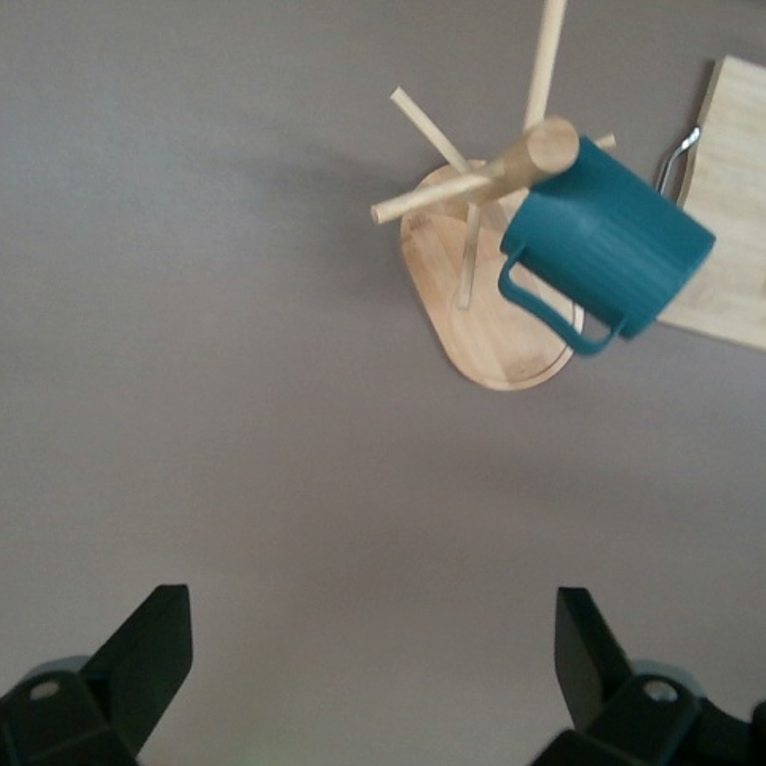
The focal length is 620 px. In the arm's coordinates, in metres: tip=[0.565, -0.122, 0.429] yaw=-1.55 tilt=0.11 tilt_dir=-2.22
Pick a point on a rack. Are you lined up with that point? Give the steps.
Rack: pixel (487, 319)
Spot straight below the gripper: (363, 385)
Error right in the image ≈ 0.118 m
Error up in the image ≈ 0.061 m
Image right, in the arm's axes = (cos(yaw), sin(yaw)) = (cos(-1.55), sin(-1.55)) = (0.021, -1.000)
Image up, in the arm's axes = (-sin(yaw), cos(yaw)) = (1.000, 0.021)
Move = error right * image right + error up * image up = 0.118 * (0.021, -1.000) + 0.061 * (1.000, 0.021) = (0.063, -0.117) m
New position = tip + move = (0.565, -0.122) + (0.063, -0.117) = (0.628, -0.239) m
Distance to move = sqrt(0.063^2 + (-0.117)^2) = 0.133 m
Lined up (within 0.02 m)? 0.133 >= 0.02, so no
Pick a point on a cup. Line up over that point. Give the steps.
Cup: pixel (615, 240)
Spot straight below the gripper: (363, 385)
Error right in the image ≈ 0.134 m
Error up in the image ≈ 0.112 m
Image right, in the arm's axes = (cos(yaw), sin(yaw)) = (cos(-1.55), sin(-1.55)) = (0.021, -1.000)
Image up, in the arm's axes = (-sin(yaw), cos(yaw)) = (1.000, 0.021)
Move = error right * image right + error up * image up = 0.134 * (0.021, -1.000) + 0.112 * (1.000, 0.021) = (0.115, -0.132) m
New position = tip + move = (0.565, -0.122) + (0.115, -0.132) = (0.680, -0.254) m
Distance to move = sqrt(0.115^2 + (-0.132)^2) = 0.175 m
Already lined up (within 0.02 m)? 0.175 >= 0.02, so no
